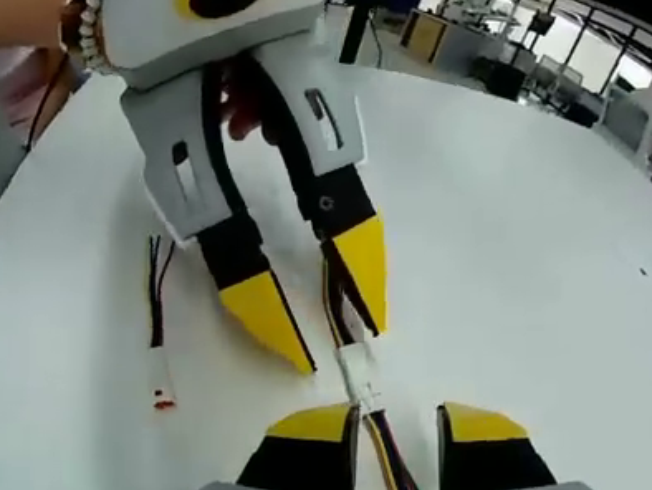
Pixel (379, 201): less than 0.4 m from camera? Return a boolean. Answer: true
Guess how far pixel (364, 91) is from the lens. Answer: The camera is 0.44 m from pixel (364, 91).
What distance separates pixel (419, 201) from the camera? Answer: Pixel (419, 201) sits about 0.27 m away.
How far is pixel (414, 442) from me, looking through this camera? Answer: The camera is 0.13 m from pixel (414, 442).
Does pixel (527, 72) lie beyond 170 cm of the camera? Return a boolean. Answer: true
